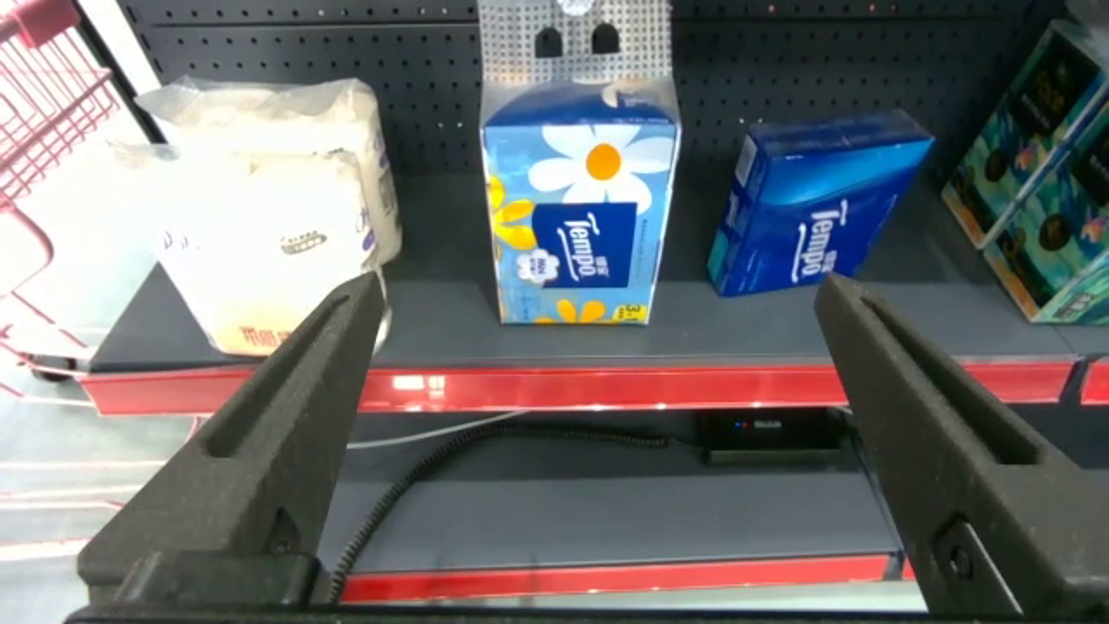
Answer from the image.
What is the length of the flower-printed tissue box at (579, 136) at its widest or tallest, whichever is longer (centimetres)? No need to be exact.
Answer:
21 cm
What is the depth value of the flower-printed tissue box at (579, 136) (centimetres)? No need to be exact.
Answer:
38 cm
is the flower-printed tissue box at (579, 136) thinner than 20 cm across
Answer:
yes
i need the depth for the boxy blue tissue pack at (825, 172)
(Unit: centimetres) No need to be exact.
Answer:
45 cm
